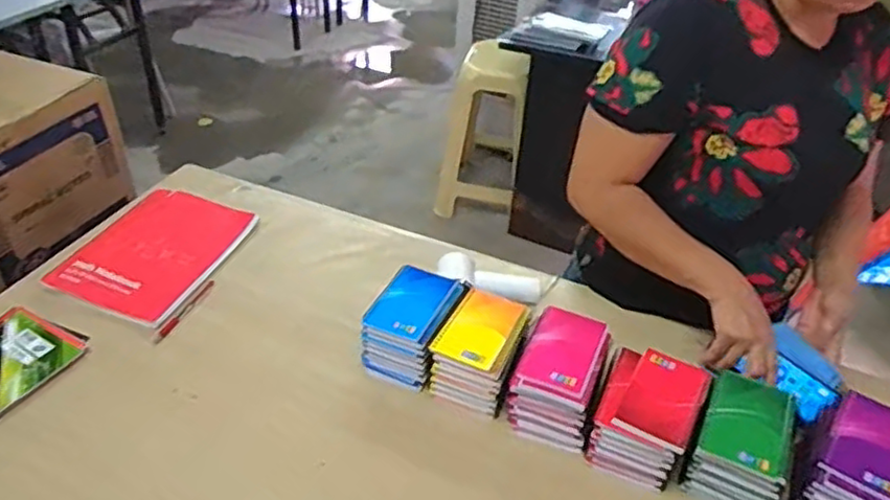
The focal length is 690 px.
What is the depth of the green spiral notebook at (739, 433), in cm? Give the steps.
Edges: (706, 410), (793, 441)
Real size parallel to the image plane ≈ 11.0 cm
Size in pixels = √((793 - 706)² + (441 - 410)²) = 92 px
Distance = focal length · real size / size in pixels = 690 · 11.0 / 92 = 82.5 cm
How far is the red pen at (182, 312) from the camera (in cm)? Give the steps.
Edges: (153, 341), (214, 281)
Real size parallel to the image plane ≈ 13.3 cm
Size in pixels = √((214 - 153)² + (341 - 281)²) = 86 px
Distance = focal length · real size / size in pixels = 690 · 13.3 / 86 = 106.7 cm
